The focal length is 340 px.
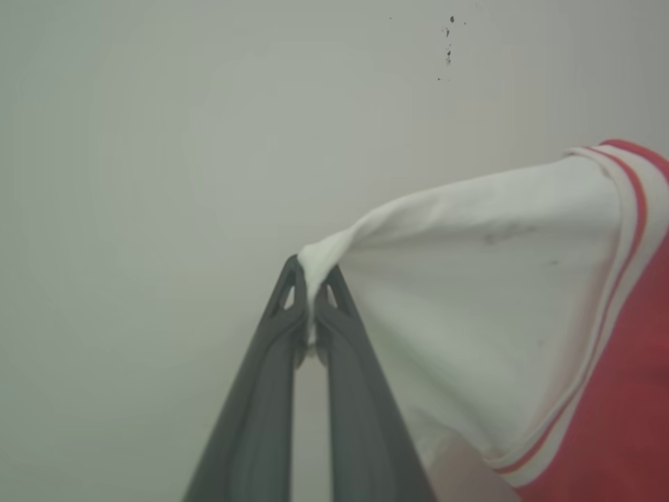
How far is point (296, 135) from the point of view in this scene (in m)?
0.348

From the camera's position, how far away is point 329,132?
37.0 centimetres

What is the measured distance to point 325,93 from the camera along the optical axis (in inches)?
14.36

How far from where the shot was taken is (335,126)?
1.222 ft

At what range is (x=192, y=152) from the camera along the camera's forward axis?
31.8cm
